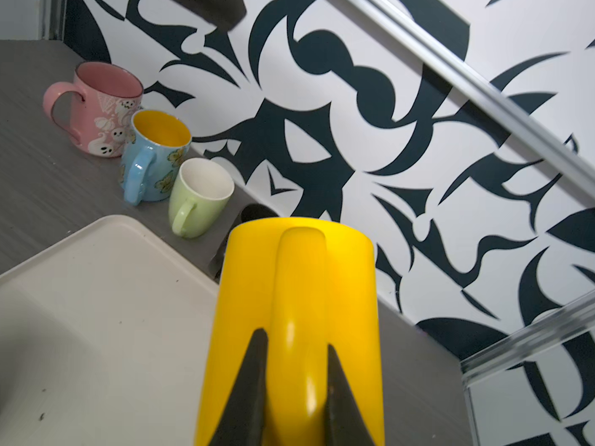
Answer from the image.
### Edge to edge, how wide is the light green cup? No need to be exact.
Somewhere near 8 cm.

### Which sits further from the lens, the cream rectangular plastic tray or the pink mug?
The pink mug is further.

